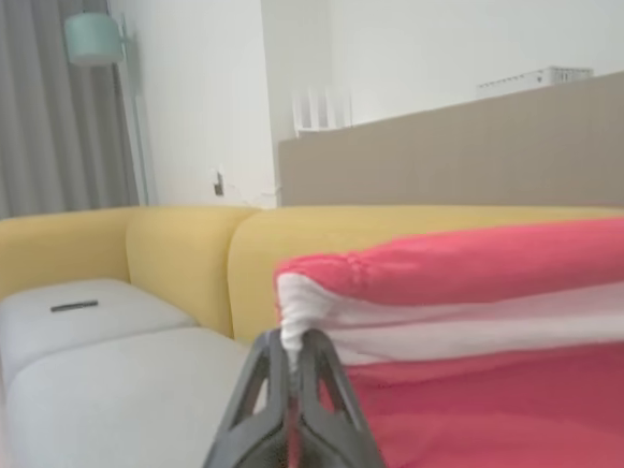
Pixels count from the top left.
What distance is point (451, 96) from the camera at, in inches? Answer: 60.5 inches
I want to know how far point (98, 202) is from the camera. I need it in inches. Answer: 135.3 inches
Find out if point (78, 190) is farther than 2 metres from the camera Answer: yes
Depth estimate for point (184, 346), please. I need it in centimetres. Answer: 127.5 centimetres
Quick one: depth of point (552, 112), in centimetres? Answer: 99.7 centimetres
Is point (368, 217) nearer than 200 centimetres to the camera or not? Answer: yes
